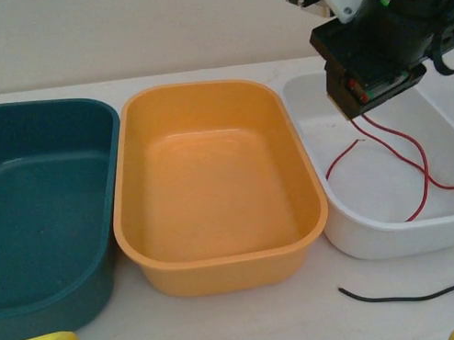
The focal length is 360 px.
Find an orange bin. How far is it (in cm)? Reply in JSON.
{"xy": [222, 207], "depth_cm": 36.3}
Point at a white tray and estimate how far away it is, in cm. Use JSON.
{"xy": [373, 190], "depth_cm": 38.7}
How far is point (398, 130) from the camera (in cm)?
44.7
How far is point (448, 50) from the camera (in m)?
0.27
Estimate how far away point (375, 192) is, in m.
0.39
